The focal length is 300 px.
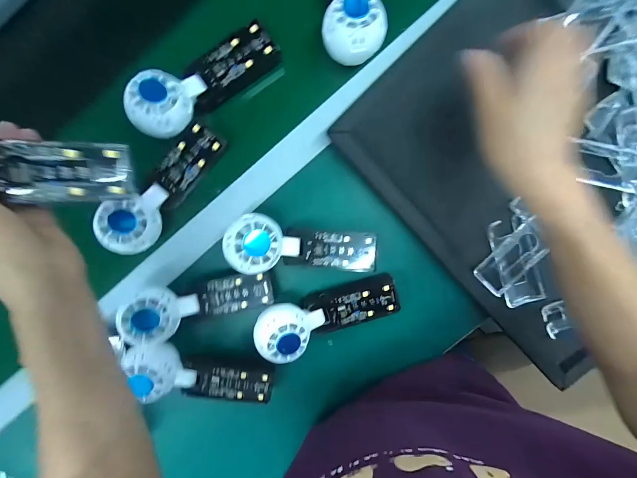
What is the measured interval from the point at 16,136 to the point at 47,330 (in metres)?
0.143

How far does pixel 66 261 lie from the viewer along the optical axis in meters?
0.226

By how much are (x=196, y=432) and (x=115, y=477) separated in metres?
0.157

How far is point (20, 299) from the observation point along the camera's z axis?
8.01 inches

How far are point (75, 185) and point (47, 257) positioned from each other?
0.180 ft

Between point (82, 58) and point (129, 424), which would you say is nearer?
point (129, 424)

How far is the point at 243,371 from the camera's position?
0.361m

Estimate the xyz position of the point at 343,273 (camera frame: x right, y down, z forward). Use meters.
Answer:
(0.030, 0.041, 0.359)

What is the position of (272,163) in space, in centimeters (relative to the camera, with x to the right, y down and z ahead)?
(-5.4, -8.9, 35.9)

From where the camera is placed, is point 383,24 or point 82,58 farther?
point 82,58

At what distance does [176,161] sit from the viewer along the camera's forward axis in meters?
0.340

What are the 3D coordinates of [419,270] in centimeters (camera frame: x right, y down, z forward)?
(13.2, 4.1, 39.8)

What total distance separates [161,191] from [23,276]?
16.6cm

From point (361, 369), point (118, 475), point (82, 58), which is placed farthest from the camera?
point (82, 58)

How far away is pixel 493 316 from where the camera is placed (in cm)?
37.1

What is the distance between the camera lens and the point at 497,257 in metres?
0.359

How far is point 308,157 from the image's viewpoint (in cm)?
35.6

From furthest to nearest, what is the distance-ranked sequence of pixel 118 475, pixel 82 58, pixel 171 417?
pixel 82 58 → pixel 171 417 → pixel 118 475

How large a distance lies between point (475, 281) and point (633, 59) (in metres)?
0.272

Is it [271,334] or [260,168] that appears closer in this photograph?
[271,334]

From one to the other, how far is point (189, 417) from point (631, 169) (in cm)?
57.5

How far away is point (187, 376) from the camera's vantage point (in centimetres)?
35.6

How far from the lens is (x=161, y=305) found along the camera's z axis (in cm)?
32.9
